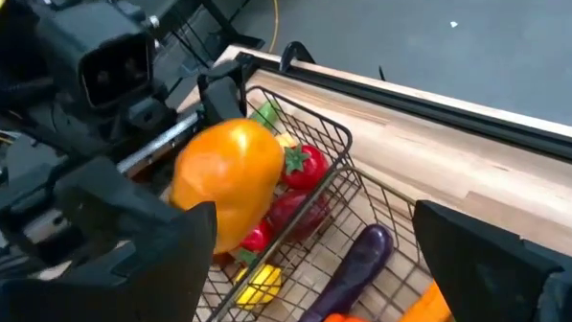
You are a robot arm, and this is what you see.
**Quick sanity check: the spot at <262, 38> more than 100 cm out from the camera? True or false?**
True.

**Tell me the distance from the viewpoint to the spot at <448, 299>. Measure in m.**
0.087 m.

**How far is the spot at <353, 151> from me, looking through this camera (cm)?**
48.0 cm.

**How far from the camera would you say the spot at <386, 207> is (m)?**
0.407 m.

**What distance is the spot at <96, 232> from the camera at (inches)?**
6.7 in.

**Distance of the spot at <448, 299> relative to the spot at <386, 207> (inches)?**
13.1 in.

